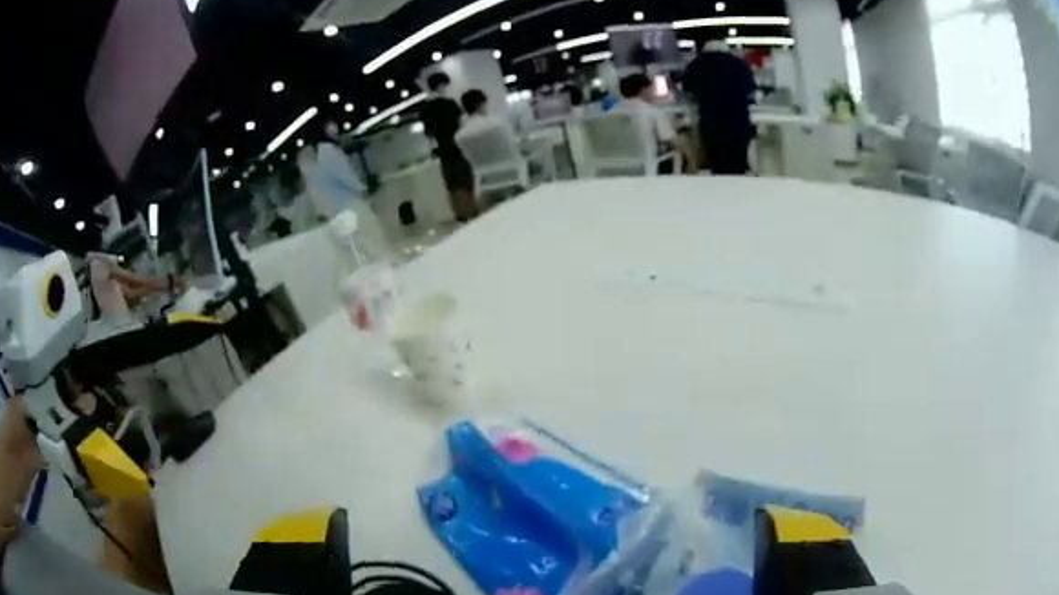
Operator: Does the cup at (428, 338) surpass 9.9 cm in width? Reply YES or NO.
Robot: NO
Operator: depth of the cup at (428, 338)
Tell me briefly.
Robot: I'd say 29 cm.
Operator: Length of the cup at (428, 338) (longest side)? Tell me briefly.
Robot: It measures roughly 10 cm.
